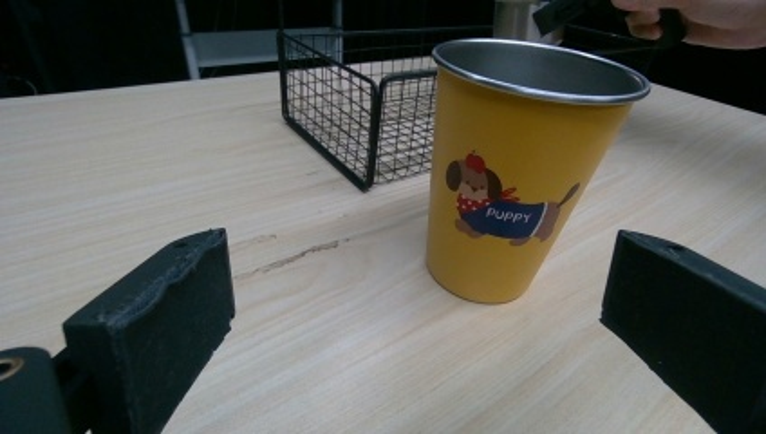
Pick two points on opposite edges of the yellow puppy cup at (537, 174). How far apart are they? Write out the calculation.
True size ≈ 11.3 cm
Edges: (535, 273), (541, 44)
Apparent size = √((541 - 535)² + (273 - 44)²) = 229 px
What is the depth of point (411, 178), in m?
0.304
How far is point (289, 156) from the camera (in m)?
0.318
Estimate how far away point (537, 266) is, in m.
0.196
